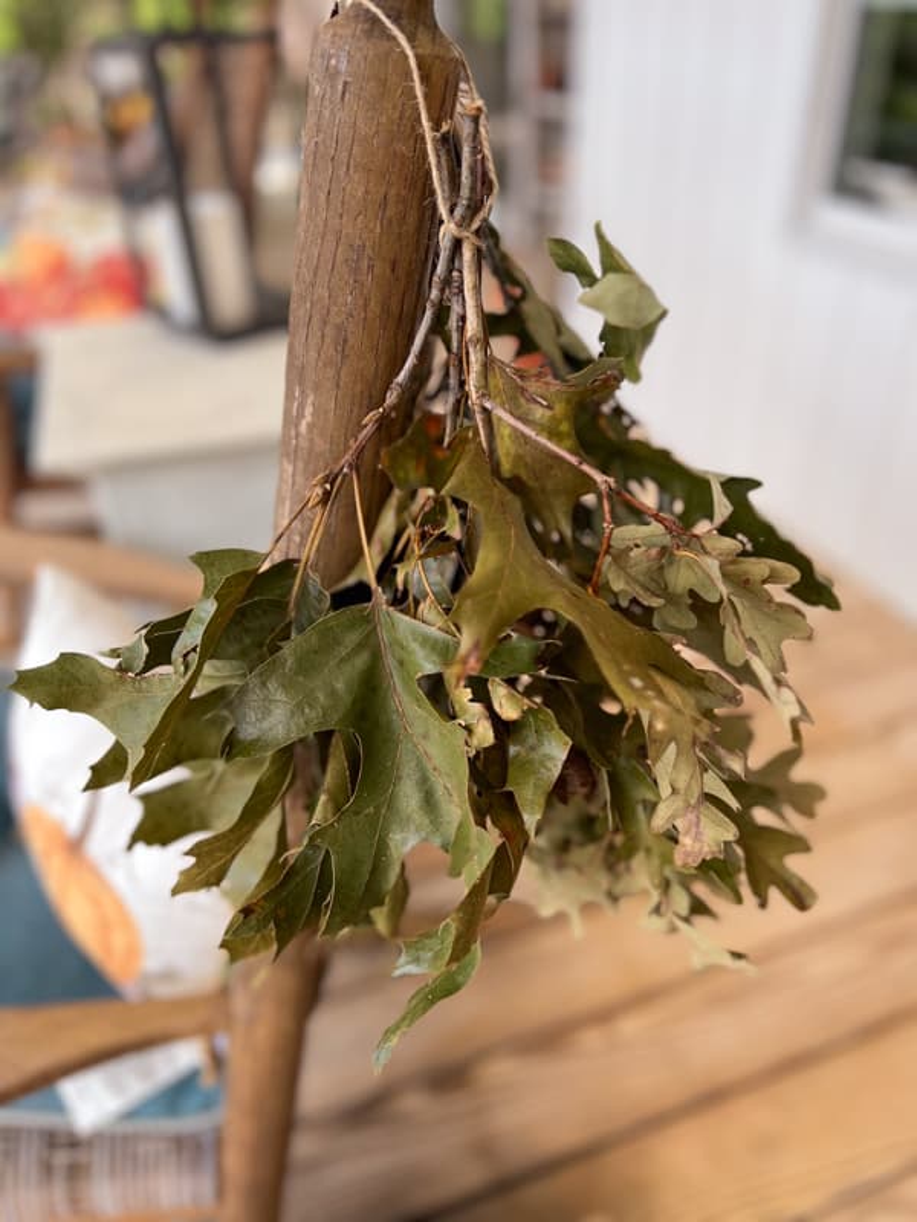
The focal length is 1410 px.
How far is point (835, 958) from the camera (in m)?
1.236
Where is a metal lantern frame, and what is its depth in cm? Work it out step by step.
Position in the image: (174, 167)
Endpoints: (159, 32), (223, 338)
Apparent size = √((223 - 159)² + (338 - 32)²) = 313 px
True size ≈ 31.7 cm
Depth = focal length × true size / apparent size = 1410 × 31.7 / 313 = 142.8 cm
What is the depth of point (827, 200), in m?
2.067
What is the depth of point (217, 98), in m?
1.440
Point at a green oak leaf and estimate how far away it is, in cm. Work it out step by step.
Position in the image: (598, 627)
Endpoints: (445, 489), (720, 843)
Apparent size = √((720 - 445)² + (843 - 489)²) = 448 px
True size ≈ 20.3 cm
Depth = focal length × true size / apparent size = 1410 × 20.3 / 448 = 63.9 cm
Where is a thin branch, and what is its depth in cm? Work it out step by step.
Position in the image: (587, 471)
Endpoints: (482, 400), (693, 536)
Apparent size = √((693 - 482)² + (536 - 400)²) = 251 px
True size ≈ 11.7 cm
Depth = focal length × true size / apparent size = 1410 × 11.7 / 251 = 65.7 cm
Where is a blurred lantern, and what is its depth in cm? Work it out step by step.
Position in the image: (191, 168)
Endpoints: (173, 28), (216, 336)
Apparent size = √((216 - 173)² + (336 - 28)²) = 311 px
True size ≈ 32.8 cm
Depth = focal length × true size / apparent size = 1410 × 32.8 / 311 = 148.7 cm
